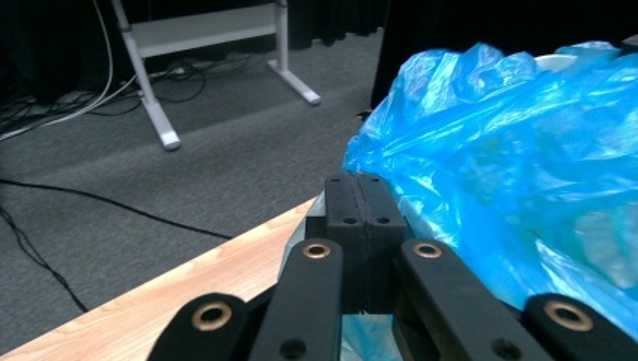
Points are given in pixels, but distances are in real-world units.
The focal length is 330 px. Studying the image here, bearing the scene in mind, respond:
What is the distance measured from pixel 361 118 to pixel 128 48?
109.5cm

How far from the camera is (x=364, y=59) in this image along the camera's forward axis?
6.954ft

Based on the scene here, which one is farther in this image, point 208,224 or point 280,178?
point 280,178

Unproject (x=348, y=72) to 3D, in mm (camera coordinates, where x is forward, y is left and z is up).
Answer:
(1988, -173, 662)

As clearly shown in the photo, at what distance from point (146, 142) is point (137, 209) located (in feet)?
1.25

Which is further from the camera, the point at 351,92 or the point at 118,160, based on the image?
the point at 351,92

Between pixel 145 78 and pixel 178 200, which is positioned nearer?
pixel 178 200

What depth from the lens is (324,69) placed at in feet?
6.51

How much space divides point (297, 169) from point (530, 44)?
37.36 inches

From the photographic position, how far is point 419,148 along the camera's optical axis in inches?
5.73

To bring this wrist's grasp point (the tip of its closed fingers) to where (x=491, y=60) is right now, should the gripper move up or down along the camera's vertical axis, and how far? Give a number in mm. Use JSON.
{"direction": "up", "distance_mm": 74}

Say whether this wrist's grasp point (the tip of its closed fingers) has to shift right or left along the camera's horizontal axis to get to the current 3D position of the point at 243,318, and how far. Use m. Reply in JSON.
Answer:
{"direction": "left", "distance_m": 0.023}

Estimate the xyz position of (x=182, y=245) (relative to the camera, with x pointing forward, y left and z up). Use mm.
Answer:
(1103, 464, -218)

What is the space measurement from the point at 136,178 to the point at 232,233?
0.48m

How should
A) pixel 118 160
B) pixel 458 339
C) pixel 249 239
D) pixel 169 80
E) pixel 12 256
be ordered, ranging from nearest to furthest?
pixel 458 339 → pixel 249 239 → pixel 12 256 → pixel 118 160 → pixel 169 80

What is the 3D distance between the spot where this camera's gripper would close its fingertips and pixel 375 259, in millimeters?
34

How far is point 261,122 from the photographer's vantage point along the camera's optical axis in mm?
1586

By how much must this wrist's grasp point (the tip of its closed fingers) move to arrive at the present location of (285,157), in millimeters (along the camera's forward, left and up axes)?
(1321, 162, 114)

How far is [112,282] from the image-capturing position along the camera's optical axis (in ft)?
3.28

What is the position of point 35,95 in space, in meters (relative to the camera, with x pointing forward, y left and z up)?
(1.509, 1.324, 0.401)

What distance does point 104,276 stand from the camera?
1.01 meters

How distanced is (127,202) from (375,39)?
6.373 ft

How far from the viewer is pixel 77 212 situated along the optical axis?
1158 millimetres

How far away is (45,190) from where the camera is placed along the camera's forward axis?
121.5 centimetres

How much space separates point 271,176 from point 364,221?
1.28 m

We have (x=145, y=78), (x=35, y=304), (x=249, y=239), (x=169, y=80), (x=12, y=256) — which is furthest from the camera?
(x=169, y=80)

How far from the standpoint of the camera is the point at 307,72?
6.394 feet
